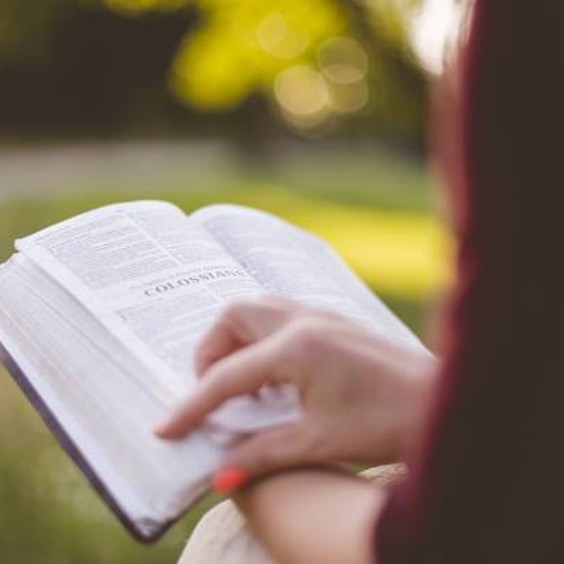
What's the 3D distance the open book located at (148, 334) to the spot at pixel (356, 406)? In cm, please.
Approx. 15.6 cm
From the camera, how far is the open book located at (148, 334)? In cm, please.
Approx. 73.9 cm
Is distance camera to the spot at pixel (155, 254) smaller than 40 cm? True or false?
False
